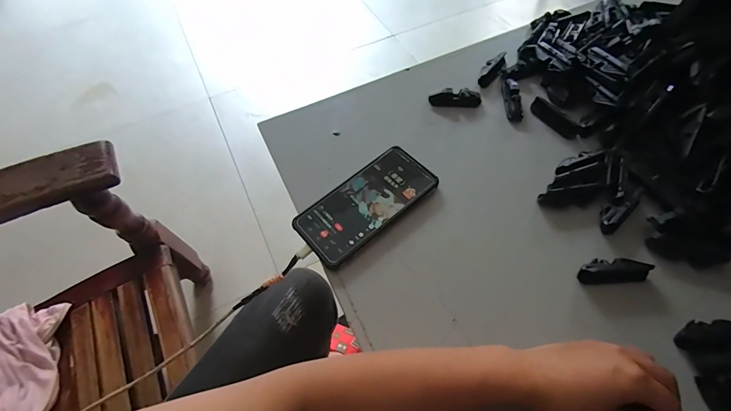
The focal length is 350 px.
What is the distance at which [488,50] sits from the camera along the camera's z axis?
0.557 metres

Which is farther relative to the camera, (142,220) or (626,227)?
(142,220)

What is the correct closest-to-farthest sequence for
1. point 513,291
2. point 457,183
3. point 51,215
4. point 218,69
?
point 513,291 < point 457,183 < point 51,215 < point 218,69

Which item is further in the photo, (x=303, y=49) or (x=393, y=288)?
(x=303, y=49)

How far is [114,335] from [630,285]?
0.783 metres

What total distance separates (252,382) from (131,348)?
503 mm

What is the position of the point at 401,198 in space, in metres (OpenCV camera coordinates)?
(0.042, -0.008, 0.413)

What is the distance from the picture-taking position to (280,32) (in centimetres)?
148.6

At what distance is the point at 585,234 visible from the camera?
394mm

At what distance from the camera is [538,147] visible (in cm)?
46.2

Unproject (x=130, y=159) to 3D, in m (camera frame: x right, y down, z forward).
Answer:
(-0.966, -0.190, 1.439)

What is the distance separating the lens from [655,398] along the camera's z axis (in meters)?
0.265

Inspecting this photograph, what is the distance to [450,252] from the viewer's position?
0.392 meters

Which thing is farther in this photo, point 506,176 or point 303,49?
point 303,49

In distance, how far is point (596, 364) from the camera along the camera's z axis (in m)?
0.278

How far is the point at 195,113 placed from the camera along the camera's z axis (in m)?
1.364

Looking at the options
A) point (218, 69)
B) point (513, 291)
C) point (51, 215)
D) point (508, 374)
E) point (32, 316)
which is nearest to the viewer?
point (508, 374)

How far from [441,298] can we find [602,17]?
55.4 centimetres

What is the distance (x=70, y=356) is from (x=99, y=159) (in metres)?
0.369

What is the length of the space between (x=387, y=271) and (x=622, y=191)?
0.938 ft

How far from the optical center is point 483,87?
522 mm

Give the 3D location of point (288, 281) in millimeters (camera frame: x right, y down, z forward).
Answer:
(-103, 102, 469)

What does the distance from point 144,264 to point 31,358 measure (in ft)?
0.704
